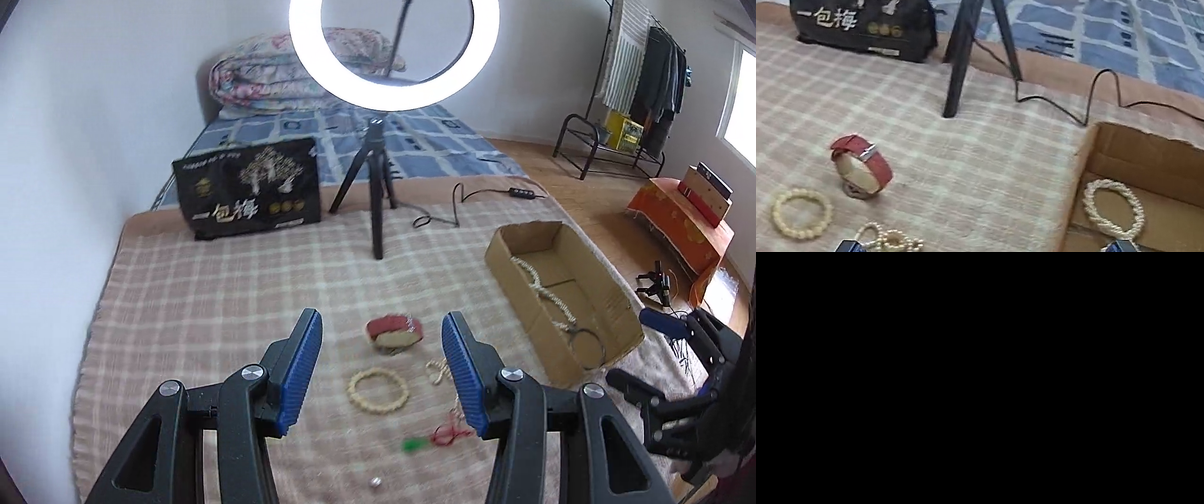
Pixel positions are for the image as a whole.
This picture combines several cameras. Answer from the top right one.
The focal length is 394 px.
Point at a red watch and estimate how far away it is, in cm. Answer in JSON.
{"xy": [862, 166], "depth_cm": 30.8}
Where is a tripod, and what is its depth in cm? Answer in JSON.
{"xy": [963, 43], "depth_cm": 43.7}
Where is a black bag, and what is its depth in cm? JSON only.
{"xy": [864, 10], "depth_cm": 51.2}
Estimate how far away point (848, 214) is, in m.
0.32
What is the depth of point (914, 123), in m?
0.43
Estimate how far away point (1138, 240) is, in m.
0.32
